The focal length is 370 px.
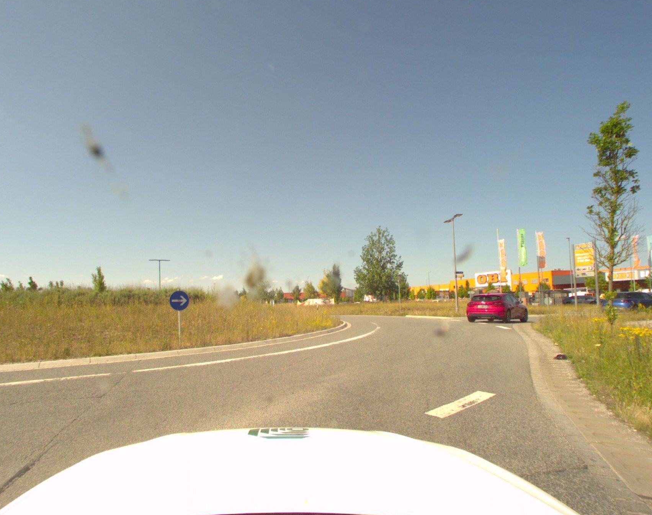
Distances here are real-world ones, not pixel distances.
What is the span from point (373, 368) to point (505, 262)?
43805 mm

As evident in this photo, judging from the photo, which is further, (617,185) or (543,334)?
(543,334)

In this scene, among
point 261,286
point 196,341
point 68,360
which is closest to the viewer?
point 68,360

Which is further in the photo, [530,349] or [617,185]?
[617,185]

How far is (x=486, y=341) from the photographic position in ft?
36.4

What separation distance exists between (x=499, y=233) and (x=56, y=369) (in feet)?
159

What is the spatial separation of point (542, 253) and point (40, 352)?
5287 cm

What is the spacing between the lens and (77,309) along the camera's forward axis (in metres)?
12.2

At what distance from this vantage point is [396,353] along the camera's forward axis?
356 inches

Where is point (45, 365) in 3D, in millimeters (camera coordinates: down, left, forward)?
(2318, 6115, 7156)

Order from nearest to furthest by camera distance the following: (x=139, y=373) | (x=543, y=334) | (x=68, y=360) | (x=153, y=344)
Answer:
(x=139, y=373), (x=68, y=360), (x=153, y=344), (x=543, y=334)

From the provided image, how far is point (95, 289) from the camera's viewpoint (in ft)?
55.7

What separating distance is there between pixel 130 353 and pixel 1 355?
3284 millimetres

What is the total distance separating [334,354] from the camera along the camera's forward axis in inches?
347

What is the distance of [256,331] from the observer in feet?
39.6

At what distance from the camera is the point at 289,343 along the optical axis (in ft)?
35.4

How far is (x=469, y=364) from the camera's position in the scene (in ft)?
24.7

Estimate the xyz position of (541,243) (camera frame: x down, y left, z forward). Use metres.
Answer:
(-1.46, -25.64, 49.60)

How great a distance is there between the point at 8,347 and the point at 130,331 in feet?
10.3

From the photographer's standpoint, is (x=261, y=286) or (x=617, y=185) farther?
(x=261, y=286)

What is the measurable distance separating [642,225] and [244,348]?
10977 millimetres

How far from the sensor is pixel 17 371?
6655 mm

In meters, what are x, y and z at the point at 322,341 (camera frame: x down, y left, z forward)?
(2.57, 0.15, 11.36)
